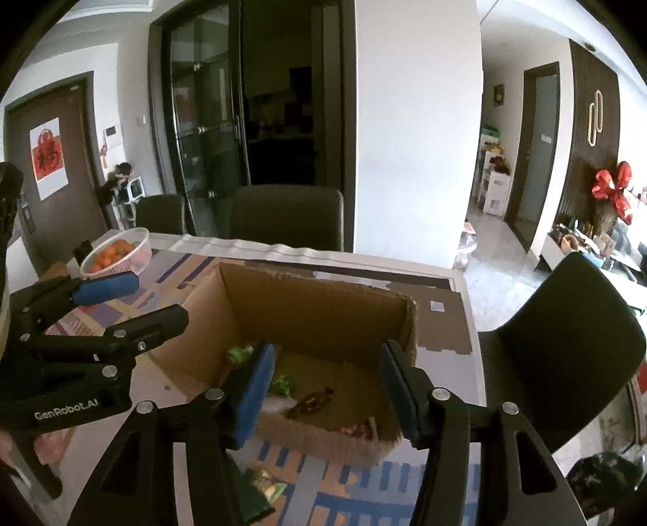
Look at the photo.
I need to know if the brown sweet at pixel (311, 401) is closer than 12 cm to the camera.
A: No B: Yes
A
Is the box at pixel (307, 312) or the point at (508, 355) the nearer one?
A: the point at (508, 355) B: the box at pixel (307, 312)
B
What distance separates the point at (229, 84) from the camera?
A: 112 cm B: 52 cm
A
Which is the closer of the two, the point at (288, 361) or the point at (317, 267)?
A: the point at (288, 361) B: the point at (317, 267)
A
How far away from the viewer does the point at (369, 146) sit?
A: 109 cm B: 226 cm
A
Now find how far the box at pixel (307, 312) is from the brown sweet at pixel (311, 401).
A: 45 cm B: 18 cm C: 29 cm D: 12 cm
D
